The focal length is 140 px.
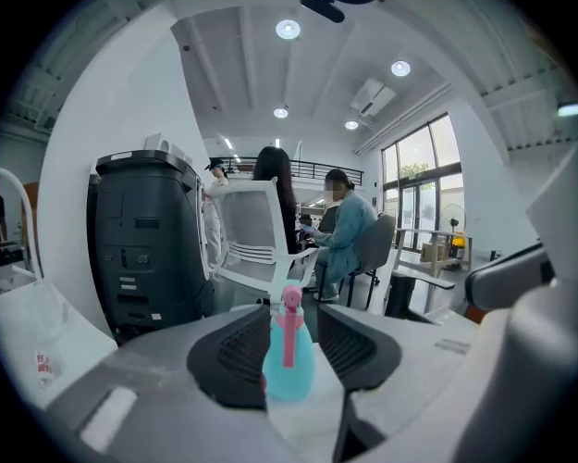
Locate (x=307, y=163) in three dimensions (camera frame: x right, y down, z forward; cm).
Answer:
(76.1, -283.9, 547.0)

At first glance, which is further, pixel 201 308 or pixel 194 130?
pixel 194 130

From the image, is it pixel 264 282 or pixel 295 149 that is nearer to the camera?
pixel 264 282

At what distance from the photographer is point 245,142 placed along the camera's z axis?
18.645ft

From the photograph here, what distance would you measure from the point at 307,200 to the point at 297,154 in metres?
2.187

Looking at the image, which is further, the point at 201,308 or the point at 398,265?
the point at 398,265

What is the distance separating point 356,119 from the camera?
13.305 feet

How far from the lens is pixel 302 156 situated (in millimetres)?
5490

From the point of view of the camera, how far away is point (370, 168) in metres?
5.086

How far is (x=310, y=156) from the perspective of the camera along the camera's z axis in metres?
5.495

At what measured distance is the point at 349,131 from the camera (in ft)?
16.716

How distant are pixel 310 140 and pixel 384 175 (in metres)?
3.341

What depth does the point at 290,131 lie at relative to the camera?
5072 mm

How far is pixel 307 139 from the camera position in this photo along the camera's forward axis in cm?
528.0

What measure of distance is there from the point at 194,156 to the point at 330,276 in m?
3.177

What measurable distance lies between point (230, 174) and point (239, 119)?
2.413 metres

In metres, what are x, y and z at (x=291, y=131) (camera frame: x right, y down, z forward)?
(0.100, -4.116, 5.090)
